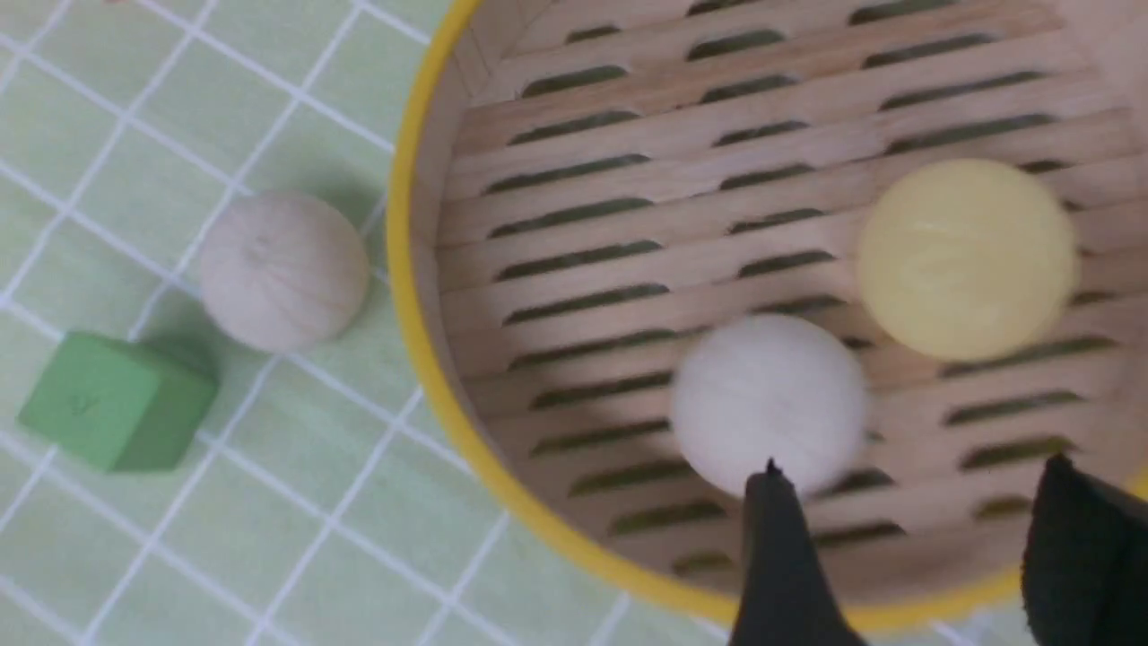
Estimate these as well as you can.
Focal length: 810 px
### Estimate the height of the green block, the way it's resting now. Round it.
4 cm

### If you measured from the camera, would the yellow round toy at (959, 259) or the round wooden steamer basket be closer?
the yellow round toy

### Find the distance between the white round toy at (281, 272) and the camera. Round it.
25 cm

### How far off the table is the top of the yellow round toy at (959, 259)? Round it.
6 cm

